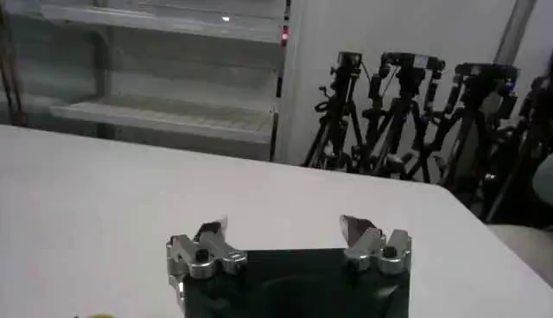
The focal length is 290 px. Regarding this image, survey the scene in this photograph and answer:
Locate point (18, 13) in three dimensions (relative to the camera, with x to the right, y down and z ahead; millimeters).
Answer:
(-957, -552, 1042)

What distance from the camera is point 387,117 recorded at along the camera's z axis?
121.1 centimetres

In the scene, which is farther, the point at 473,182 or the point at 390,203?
the point at 473,182

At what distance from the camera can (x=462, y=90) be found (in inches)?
49.71

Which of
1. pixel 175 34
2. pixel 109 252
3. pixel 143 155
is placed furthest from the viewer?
pixel 175 34

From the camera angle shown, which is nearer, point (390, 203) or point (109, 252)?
point (109, 252)

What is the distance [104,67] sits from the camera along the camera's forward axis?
143.4 centimetres

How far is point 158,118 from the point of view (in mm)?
1168

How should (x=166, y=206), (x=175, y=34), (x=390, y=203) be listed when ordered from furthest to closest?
1. (x=175, y=34)
2. (x=390, y=203)
3. (x=166, y=206)

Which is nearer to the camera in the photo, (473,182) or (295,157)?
(473,182)

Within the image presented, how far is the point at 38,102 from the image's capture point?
3.746 feet

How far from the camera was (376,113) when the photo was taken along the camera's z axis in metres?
1.131

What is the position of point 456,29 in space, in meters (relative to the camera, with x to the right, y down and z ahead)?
(0.883, -0.672, 1.414)

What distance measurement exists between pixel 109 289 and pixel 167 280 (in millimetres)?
54

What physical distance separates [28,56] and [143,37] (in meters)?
0.611

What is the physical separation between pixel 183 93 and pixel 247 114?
369mm

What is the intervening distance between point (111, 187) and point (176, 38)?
3.728 feet

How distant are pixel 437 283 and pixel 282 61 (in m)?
0.762

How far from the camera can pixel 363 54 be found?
4.810ft

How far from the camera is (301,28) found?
4.665ft

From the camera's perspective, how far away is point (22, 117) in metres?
1.062

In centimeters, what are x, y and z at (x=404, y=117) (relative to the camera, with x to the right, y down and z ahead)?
(52.1, -19.7, 119.0)

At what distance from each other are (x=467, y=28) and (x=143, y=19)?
1.490m
